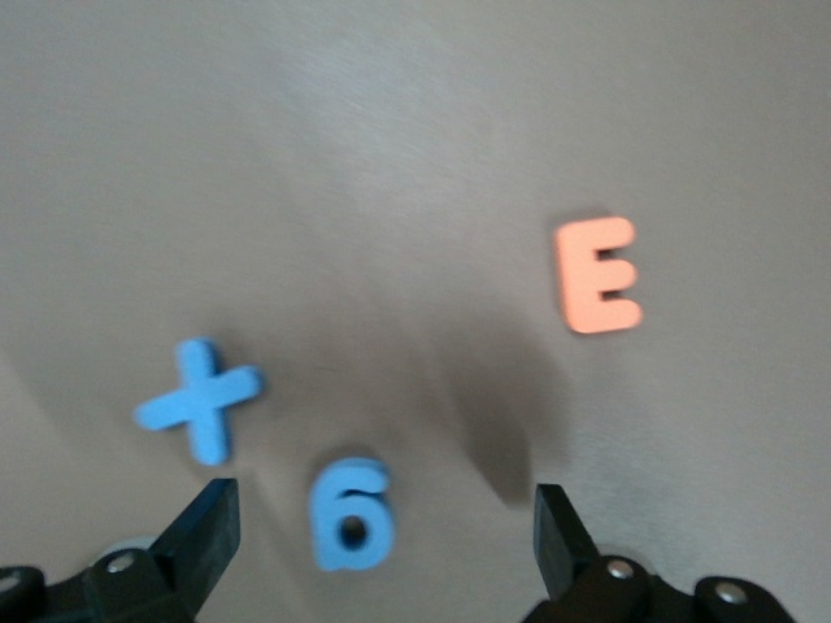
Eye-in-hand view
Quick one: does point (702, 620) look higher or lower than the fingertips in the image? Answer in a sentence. Point (702, 620) is lower in the image.
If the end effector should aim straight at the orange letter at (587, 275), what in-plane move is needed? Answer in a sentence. 0.058 meters to the right and 0.076 meters up should do it.
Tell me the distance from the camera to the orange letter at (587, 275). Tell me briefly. 0.143 meters, roughly.
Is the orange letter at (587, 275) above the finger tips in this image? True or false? True.
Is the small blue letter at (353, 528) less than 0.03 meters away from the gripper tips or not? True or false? true
